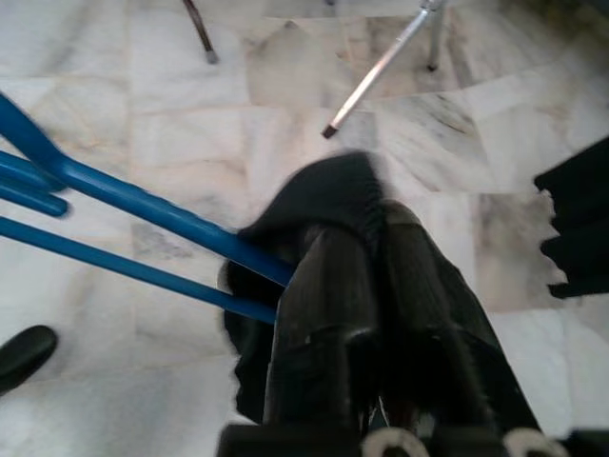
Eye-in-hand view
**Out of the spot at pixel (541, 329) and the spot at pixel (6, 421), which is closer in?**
The spot at pixel (6, 421).

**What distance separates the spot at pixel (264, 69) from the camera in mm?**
966 mm.

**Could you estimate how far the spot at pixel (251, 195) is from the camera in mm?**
842 mm.

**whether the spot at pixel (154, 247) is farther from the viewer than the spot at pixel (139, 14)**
No.

